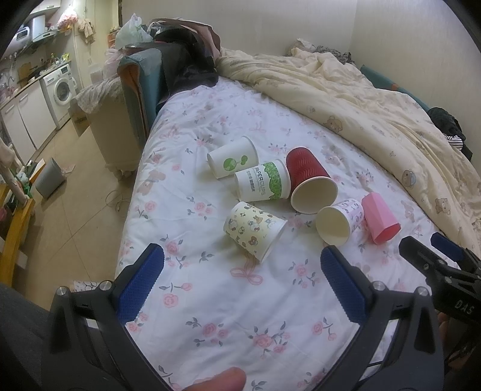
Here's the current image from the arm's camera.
**Question:** Planning a pinch grasp: is the yellow cartoon cup at pixel column 254, row 230 narrower than the 30mm finger gap? (Y/N)
**Answer:** N

**Question:** Depth estimate for the pink faceted cup at pixel column 380, row 217, please. In millimetres, please. Number only.
**Answer:** 274

**Question:** Which sits closer to the camera, the cream bear-print duvet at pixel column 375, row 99 or the white paper cup at pixel column 231, row 156, in this frame?
**Answer:** white paper cup

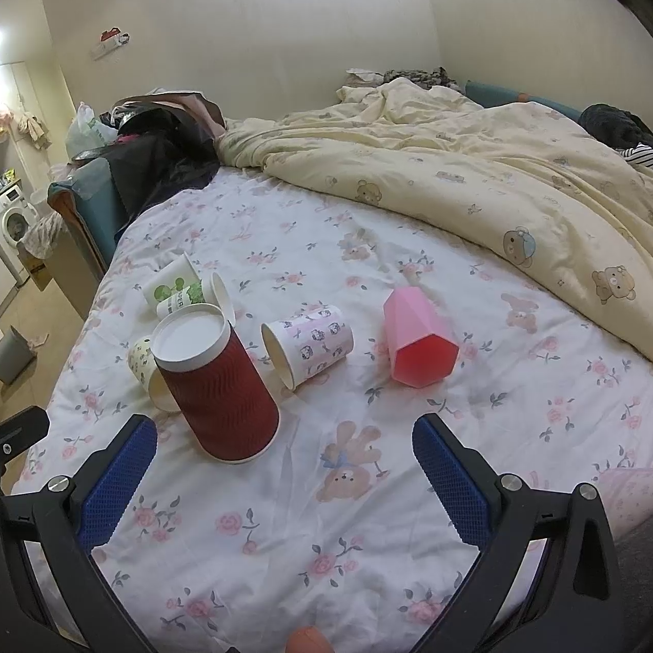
**Question:** Planning a pinch grasp: is the pink-and-white cartoon cup at pixel column 310, row 343 narrower than the 40mm finger gap? (Y/N)
**Answer:** N

**Question:** Depth estimate for the pink faceted cup at pixel column 420, row 341, please. In millimetres, please. Number only.
**Answer:** 253

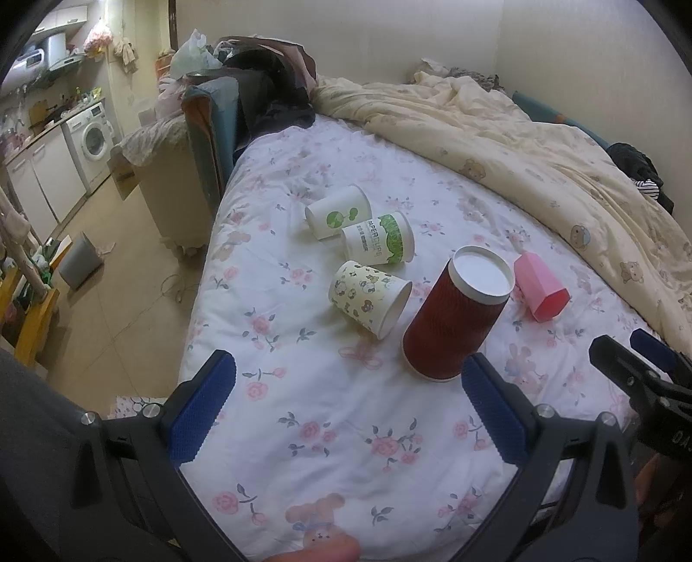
**Question:** Depth estimate for the rumpled cream duvet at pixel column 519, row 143, please. In millimetres, please. Number only.
**Answer:** 695

